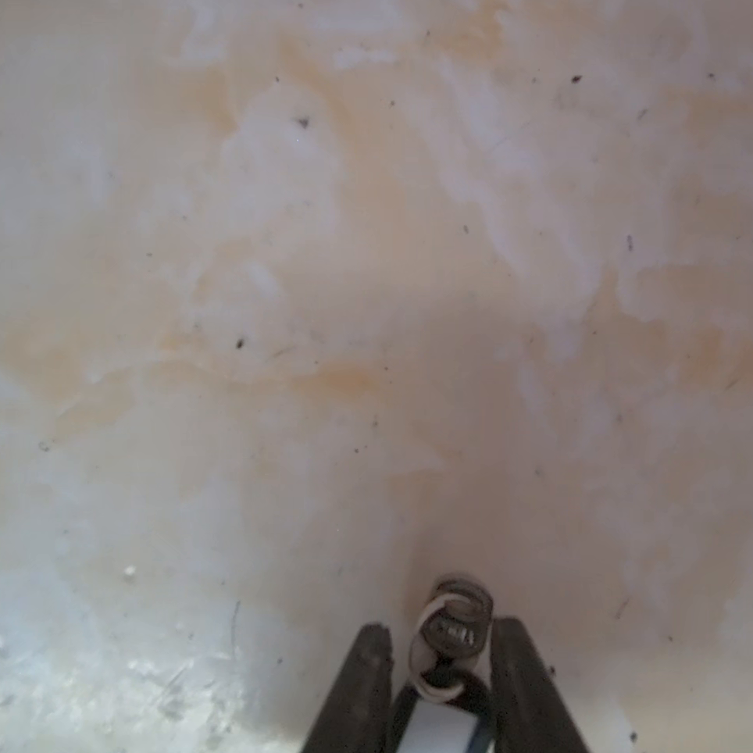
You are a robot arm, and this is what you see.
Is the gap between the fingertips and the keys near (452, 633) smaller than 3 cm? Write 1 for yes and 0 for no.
1
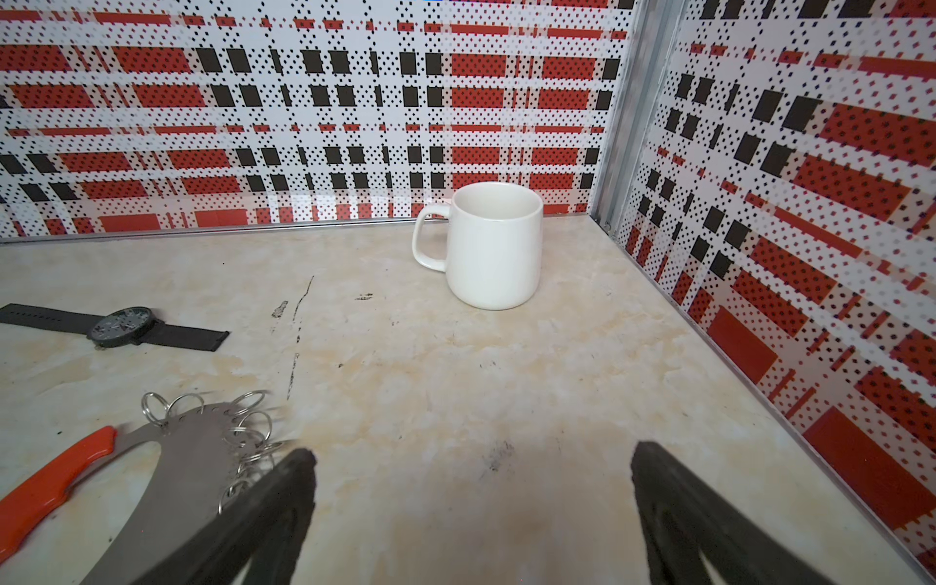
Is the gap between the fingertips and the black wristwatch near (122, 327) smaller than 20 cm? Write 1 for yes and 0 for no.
0
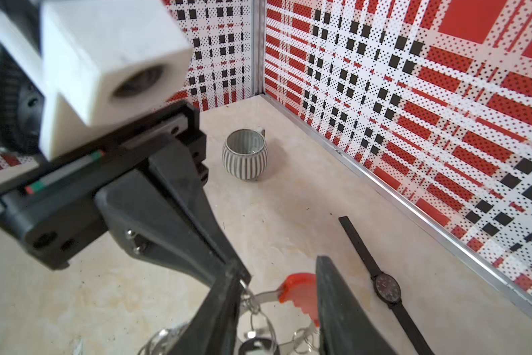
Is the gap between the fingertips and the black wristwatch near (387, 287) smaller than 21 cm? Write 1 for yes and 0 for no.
0
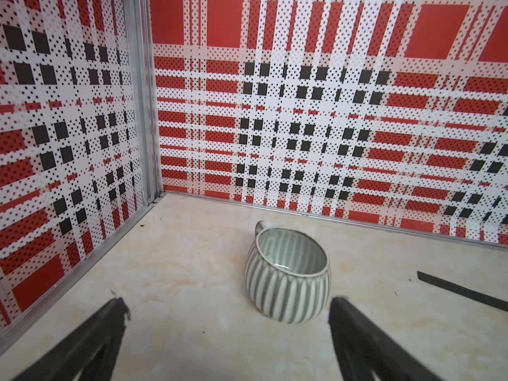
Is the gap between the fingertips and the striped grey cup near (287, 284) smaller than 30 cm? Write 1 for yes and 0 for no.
1
